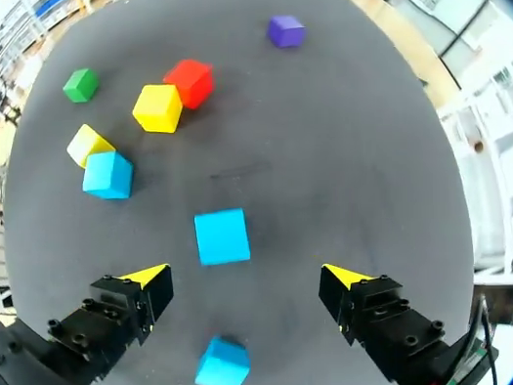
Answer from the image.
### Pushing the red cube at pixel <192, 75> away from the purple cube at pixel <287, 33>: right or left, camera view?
Left.

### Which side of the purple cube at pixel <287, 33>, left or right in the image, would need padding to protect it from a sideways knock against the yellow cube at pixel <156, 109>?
Left.

